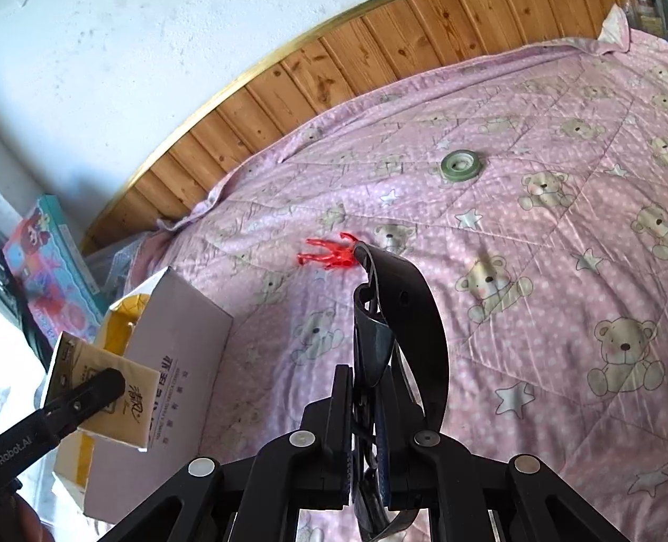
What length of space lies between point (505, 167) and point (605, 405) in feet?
0.905

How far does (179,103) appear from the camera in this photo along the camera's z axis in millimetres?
625

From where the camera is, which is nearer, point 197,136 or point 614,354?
point 614,354

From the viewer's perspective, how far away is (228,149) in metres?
0.710

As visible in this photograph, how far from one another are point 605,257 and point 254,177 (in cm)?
69.9

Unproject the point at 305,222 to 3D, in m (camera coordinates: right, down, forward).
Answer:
(-0.043, -0.073, 0.488)

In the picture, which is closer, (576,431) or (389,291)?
(389,291)

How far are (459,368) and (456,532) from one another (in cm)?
19.7

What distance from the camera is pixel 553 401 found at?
16.3 cm

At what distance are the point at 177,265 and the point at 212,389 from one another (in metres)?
0.407

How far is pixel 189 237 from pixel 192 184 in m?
0.145

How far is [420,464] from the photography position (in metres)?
0.064

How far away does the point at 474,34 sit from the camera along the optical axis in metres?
0.458

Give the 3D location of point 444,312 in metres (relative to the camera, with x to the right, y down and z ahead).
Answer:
(0.091, 0.034, 0.258)

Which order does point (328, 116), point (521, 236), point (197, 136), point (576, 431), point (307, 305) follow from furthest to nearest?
point (197, 136) > point (328, 116) > point (307, 305) > point (521, 236) > point (576, 431)

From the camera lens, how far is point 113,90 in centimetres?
57.9

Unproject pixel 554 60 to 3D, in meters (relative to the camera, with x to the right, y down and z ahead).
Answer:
(0.408, -0.417, 0.419)

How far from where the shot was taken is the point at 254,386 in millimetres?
331

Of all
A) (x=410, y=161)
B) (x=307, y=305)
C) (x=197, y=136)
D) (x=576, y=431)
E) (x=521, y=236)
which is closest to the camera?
(x=576, y=431)

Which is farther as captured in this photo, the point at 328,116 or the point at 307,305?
the point at 328,116

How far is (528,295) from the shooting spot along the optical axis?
0.223 metres

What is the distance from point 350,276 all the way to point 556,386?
235mm

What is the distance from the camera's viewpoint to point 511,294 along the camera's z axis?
0.232 meters
